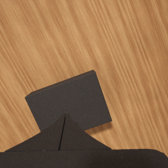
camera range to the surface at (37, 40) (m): 0.185
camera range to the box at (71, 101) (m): 0.174
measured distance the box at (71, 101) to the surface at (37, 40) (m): 0.089
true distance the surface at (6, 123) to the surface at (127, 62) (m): 0.190
